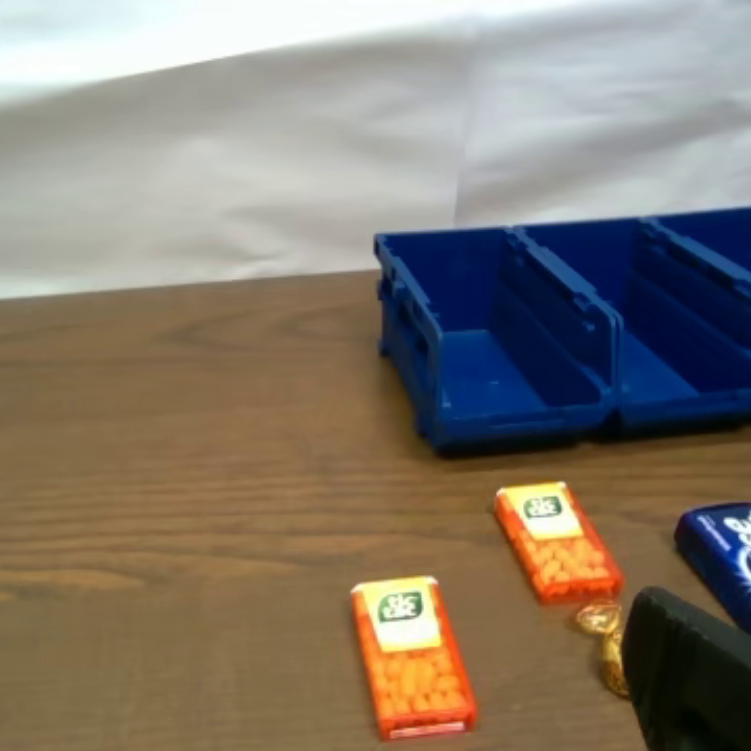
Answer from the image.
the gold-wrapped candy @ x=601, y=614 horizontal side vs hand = right
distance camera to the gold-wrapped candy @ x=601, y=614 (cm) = 29.0
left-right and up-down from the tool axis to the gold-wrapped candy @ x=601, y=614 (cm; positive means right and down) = [12.7, 14.6]
